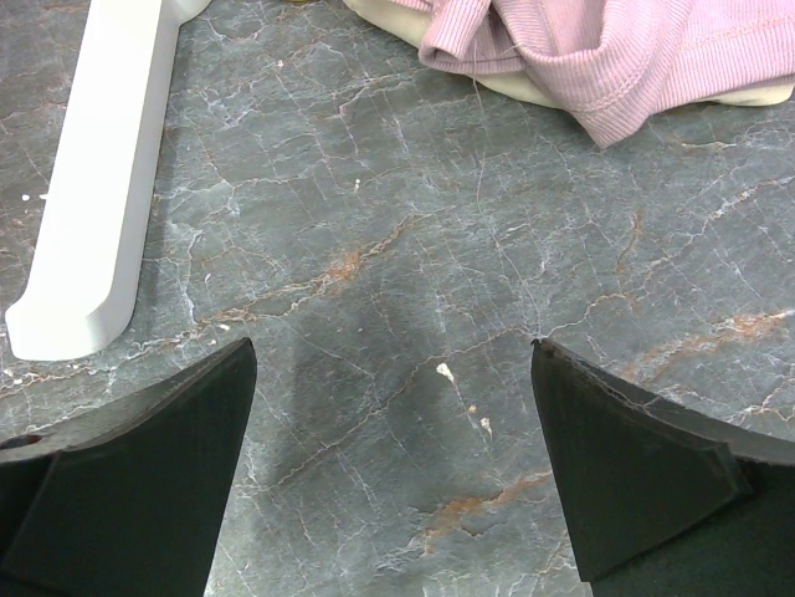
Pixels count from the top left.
Q: Gripper needs to go left or right to reach the pink garment at x=616, y=61?
A: right
Q: What's the approach-axis offset to the pink garment at x=616, y=61 from the fingertips?
A: about 3.4 in
